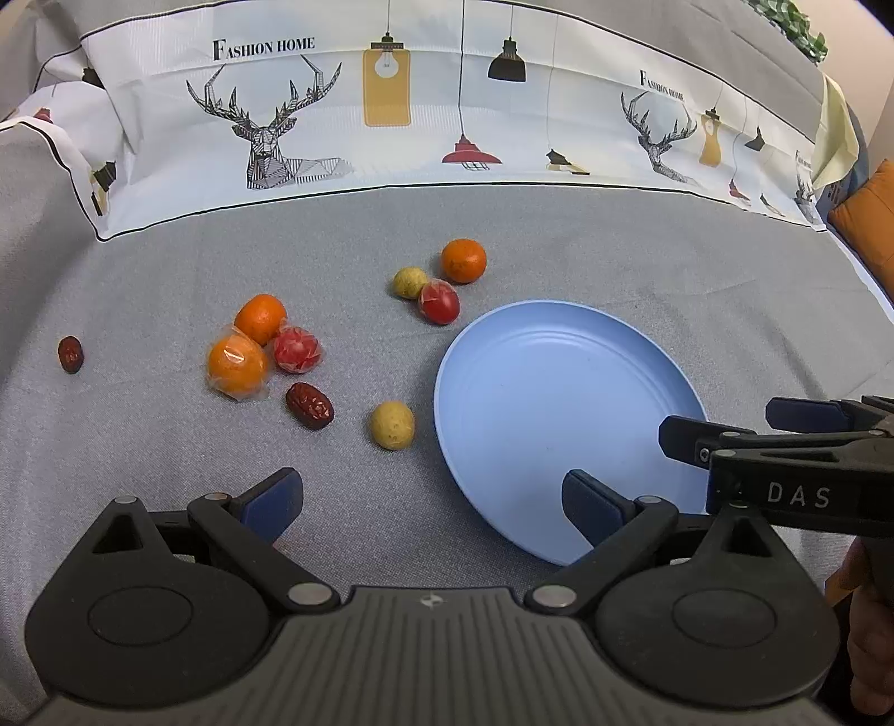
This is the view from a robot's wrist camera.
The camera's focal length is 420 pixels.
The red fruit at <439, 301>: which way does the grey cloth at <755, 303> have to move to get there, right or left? Left
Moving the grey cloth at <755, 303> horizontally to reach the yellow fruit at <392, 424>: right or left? Left
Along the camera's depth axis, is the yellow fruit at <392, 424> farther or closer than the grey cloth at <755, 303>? Closer
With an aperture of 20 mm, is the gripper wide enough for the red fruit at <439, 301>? No
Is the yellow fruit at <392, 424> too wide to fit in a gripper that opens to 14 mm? Yes
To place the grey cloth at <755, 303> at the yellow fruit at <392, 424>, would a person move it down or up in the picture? Down
